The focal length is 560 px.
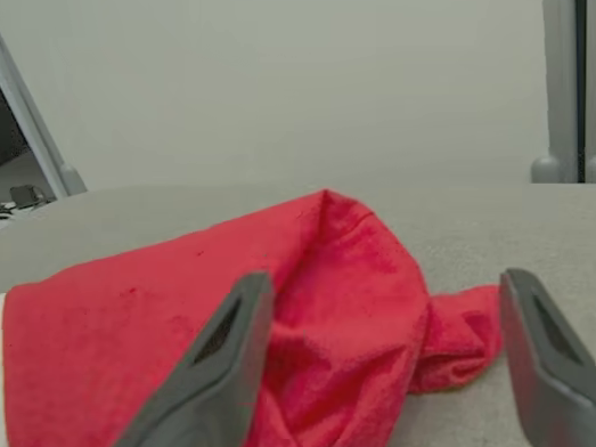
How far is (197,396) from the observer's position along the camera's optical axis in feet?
0.28

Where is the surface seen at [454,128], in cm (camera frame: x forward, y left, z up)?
(75.2, -21.4, 13.1)

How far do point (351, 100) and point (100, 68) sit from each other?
0.47 metres

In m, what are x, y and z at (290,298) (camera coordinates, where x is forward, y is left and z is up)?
(0.255, 0.003, -0.033)

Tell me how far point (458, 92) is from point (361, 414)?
0.59 metres

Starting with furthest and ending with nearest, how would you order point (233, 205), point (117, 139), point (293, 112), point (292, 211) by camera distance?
point (117, 139) > point (293, 112) > point (233, 205) > point (292, 211)

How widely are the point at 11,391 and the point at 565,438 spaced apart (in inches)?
7.73

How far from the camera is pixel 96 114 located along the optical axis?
3.554 feet

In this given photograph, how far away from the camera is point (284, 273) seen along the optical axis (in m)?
0.25

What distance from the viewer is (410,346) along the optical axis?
226 mm

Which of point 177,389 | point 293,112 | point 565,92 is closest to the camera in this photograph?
point 177,389

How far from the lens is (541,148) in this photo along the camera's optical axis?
2.324 ft

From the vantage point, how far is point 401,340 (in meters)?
0.23

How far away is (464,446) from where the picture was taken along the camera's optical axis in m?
0.23

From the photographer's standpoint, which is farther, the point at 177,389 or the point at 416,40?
the point at 416,40

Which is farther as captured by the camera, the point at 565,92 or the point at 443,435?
the point at 565,92

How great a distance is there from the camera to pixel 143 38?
929mm

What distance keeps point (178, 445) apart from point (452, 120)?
0.73 metres

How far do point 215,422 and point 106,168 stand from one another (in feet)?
3.74

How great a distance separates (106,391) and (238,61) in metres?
0.72

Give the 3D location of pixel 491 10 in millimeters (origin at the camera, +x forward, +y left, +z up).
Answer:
(649, -234, 259)

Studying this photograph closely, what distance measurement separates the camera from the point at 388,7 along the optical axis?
2.328 ft

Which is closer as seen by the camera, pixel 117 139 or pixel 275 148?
pixel 275 148
